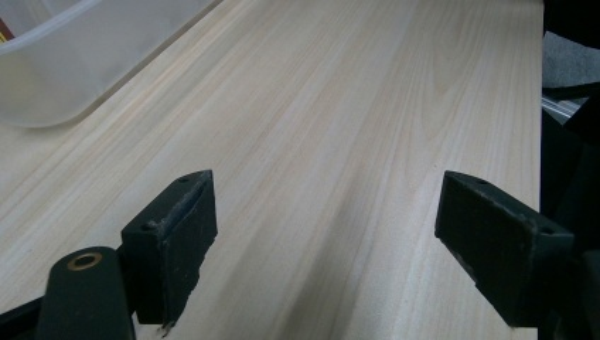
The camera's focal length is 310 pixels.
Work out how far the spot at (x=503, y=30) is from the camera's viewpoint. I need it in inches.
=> The spot at (x=503, y=30) sits about 9.8 in away.
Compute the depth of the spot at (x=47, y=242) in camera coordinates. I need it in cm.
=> 12.0 cm from the camera.
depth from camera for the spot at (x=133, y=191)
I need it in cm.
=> Roughly 13.5 cm from the viewpoint.
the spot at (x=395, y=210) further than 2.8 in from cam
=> Yes.
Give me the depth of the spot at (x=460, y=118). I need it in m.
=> Depth: 0.189 m.
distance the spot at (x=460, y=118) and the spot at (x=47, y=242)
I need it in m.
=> I'd say 0.219 m.
